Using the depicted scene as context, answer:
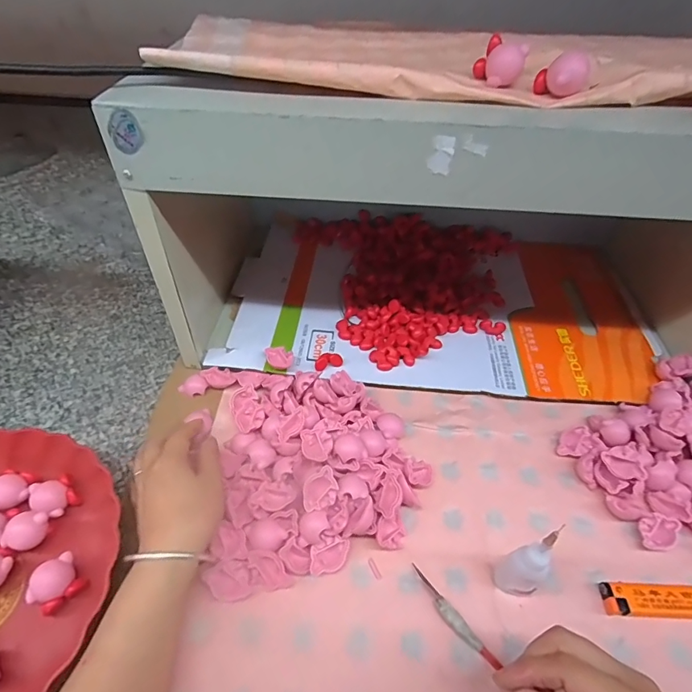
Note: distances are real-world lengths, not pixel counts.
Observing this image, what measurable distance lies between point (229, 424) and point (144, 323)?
0.202 m

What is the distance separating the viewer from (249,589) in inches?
13.29

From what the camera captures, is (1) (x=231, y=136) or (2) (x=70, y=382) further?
(2) (x=70, y=382)

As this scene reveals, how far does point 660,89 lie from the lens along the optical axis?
0.311 metres

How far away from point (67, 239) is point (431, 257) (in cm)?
54.2

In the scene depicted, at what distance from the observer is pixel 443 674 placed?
31.2cm

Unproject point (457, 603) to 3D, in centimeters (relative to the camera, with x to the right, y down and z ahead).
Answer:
(8.8, 20.3, 34.1)

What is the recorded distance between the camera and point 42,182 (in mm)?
759

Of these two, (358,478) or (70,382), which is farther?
(70,382)

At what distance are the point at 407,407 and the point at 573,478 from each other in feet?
0.558

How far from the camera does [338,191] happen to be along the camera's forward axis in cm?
33.6

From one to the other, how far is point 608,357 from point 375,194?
350mm

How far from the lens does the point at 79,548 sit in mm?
358

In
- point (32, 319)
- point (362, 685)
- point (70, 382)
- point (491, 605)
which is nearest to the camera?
point (362, 685)

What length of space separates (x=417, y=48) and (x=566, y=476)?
43.0 centimetres

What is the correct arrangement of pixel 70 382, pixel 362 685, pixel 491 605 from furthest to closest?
pixel 70 382 > pixel 491 605 > pixel 362 685

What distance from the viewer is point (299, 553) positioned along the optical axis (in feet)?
1.157

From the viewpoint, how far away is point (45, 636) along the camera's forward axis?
324 millimetres

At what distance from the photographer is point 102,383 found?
1.591ft

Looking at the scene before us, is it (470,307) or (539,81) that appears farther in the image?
(470,307)

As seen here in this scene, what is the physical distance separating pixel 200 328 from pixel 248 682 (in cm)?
32.0

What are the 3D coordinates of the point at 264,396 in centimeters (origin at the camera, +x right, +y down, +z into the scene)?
(-8.4, 5.3, 44.9)

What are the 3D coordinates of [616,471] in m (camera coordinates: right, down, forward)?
(0.246, 0.114, 0.394)
